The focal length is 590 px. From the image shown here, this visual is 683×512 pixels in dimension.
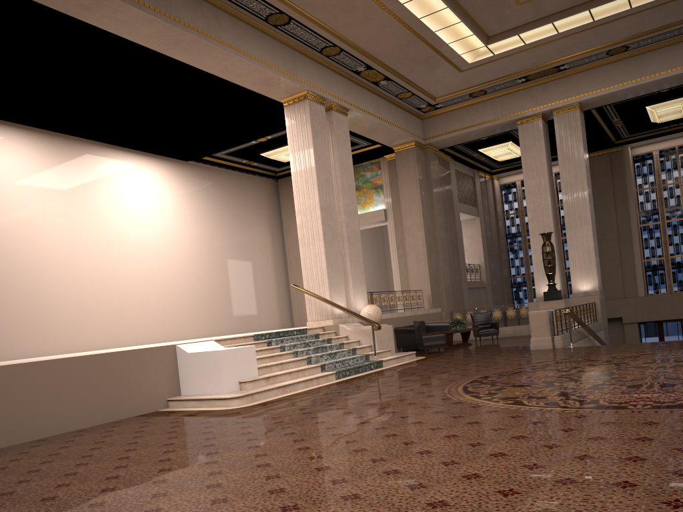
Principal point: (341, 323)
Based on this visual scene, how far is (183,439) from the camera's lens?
6.20m

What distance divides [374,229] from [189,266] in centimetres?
1201

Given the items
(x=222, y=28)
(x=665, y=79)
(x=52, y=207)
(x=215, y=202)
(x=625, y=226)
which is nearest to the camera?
(x=222, y=28)

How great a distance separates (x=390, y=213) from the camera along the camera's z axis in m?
19.7

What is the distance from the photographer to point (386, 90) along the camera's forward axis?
16225 mm

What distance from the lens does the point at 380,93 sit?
1631 centimetres

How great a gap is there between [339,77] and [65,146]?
6976 mm

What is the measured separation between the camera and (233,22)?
11313 millimetres

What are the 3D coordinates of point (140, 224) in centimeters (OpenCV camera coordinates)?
(-553, -273, 1616)

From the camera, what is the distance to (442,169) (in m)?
20.0

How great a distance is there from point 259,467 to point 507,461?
187cm

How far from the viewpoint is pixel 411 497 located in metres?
3.40

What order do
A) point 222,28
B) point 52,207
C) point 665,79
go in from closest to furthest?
1. point 222,28
2. point 52,207
3. point 665,79

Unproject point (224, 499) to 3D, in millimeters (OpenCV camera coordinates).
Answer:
(-753, 1134, 3778)

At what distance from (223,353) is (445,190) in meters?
13.3

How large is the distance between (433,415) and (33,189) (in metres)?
11.9

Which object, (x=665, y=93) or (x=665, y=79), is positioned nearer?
(x=665, y=79)

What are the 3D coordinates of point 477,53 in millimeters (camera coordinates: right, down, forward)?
(3385, -6747, 14654)

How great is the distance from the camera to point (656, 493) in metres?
3.04

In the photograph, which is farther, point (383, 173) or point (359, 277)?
point (383, 173)

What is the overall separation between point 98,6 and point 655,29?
12.8 m

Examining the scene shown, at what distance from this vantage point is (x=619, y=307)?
2197cm
